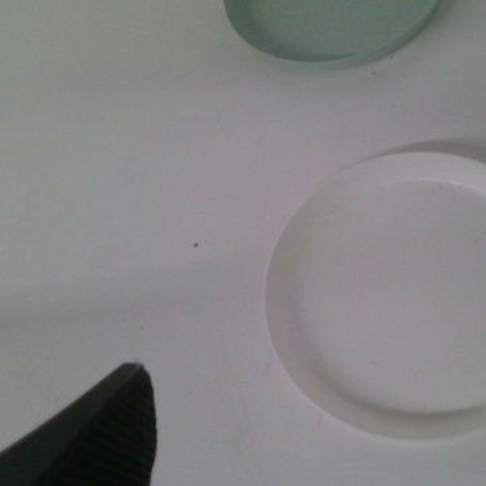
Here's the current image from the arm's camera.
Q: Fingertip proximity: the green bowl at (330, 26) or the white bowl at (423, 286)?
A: Of the green bowl at (330, 26) and the white bowl at (423, 286), the one the claw is nearest to is the white bowl.
